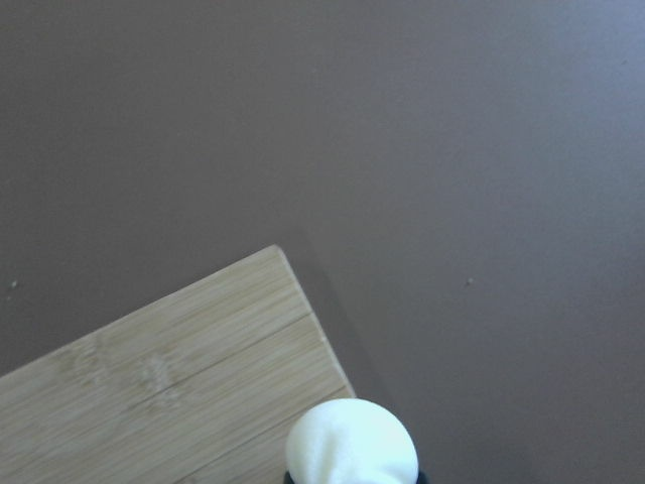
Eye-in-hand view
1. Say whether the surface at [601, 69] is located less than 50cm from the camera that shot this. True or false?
True.
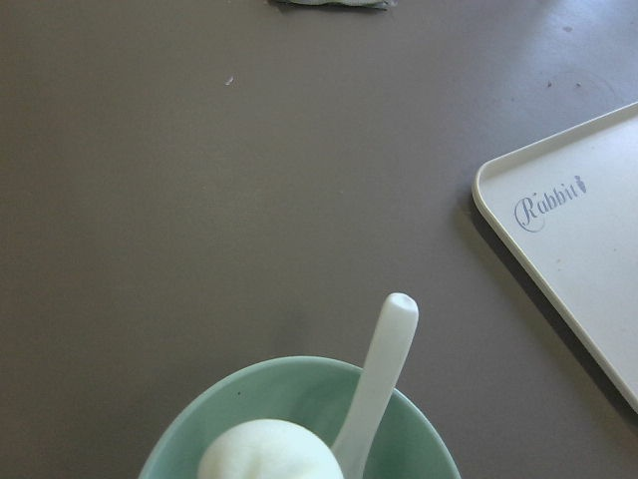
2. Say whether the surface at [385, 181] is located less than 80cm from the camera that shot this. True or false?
True.
